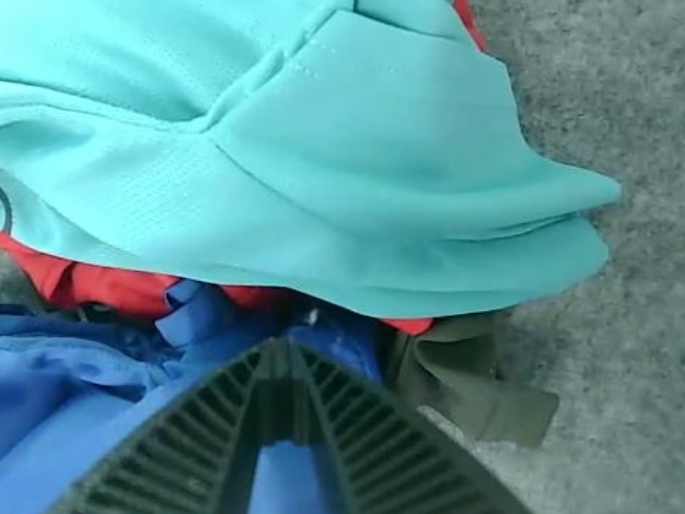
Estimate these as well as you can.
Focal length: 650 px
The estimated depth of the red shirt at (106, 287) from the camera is 8.8 in.
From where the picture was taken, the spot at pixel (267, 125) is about 5.8 in away.
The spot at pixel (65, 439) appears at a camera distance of 7.3 in.
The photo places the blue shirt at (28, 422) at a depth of 8.9 in.
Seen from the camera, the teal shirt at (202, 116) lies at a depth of 6.1 in.
